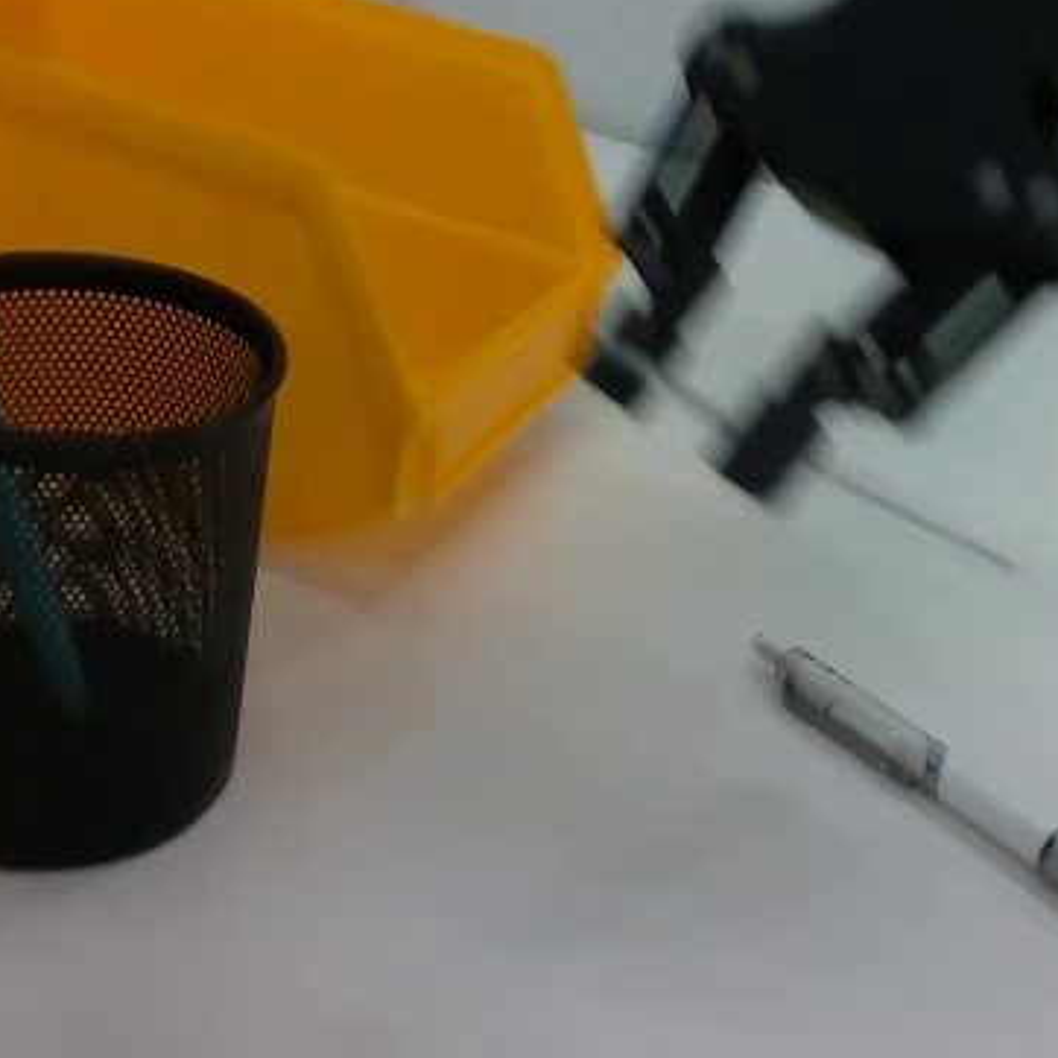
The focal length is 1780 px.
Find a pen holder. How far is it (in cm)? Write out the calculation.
Location: (71, 562)
Opposite edges: (1, 865), (83, 256)
Apparent span = sqrt((83 - 1)^2 + (865 - 256)^2) = 614 px
Actual span ≈ 12.7 cm
Depth = focal length * actual span / apparent span = 1780 * 12.7 / 614 = 36.8 cm
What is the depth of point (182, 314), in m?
0.39
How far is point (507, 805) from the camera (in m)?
0.41
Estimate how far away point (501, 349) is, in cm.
48.8
